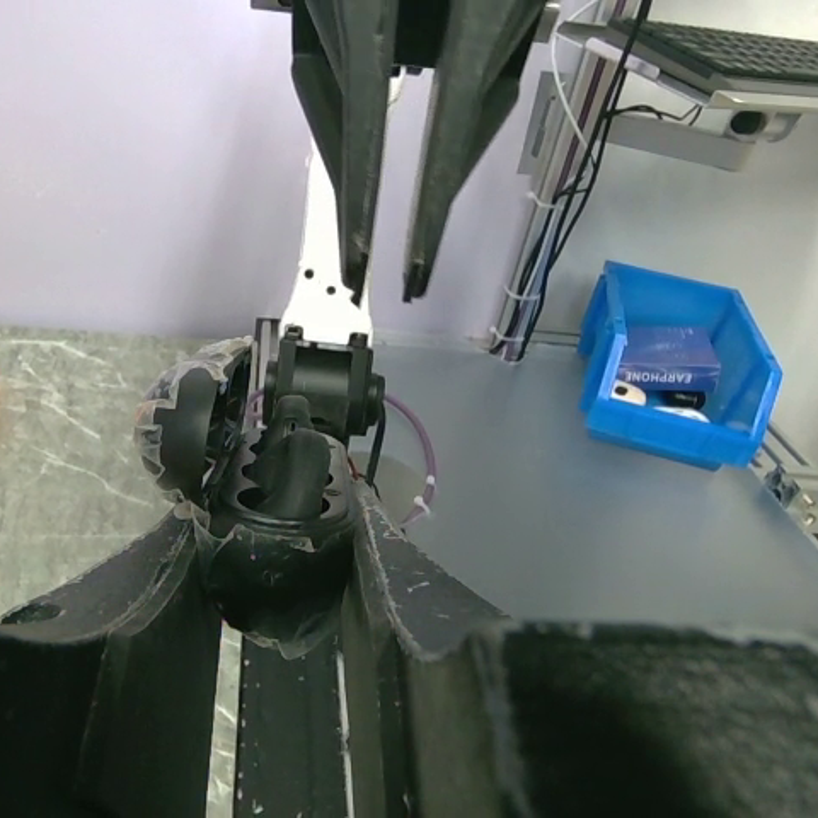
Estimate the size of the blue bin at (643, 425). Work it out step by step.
Real size ≈ 22.4 cm
Edges: (581, 344), (776, 392)
Size in pixels = √((776 − 581)² + (392 − 344)²) = 201 px
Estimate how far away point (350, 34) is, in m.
0.124
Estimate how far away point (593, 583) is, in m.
0.523
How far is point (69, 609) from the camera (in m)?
0.077
